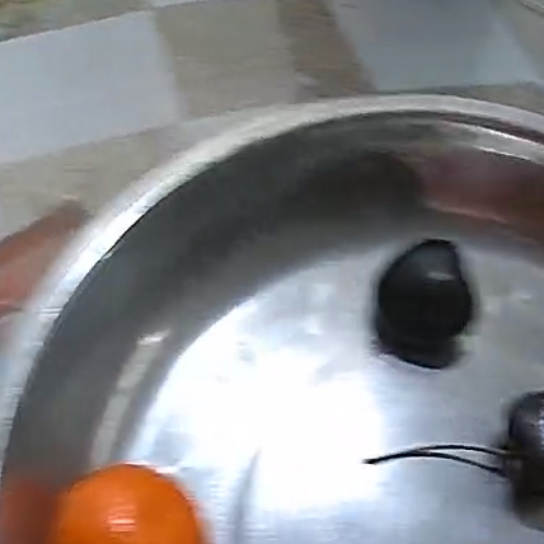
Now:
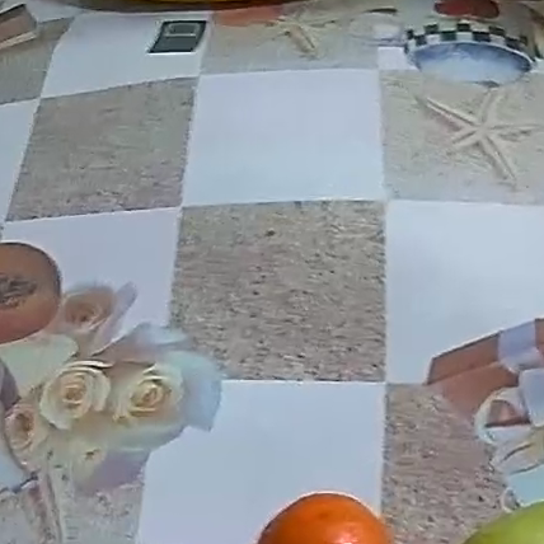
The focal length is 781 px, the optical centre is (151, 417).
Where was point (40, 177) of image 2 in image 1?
out of view
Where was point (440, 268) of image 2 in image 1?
out of view
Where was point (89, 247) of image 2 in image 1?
out of view
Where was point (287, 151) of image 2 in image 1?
out of view
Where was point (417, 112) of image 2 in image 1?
out of view
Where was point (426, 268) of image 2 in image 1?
out of view
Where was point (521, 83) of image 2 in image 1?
out of view
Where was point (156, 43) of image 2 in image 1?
out of view
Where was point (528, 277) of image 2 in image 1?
out of view
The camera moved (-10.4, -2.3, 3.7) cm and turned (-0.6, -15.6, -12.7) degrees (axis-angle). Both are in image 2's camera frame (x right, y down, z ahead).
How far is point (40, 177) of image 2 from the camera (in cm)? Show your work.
Match in image 1: out of view, so can't triangulate
Depth ≈ 27.7 cm
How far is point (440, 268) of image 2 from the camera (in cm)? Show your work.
Match in image 1: out of view, so can't triangulate
Depth ≈ 21.8 cm
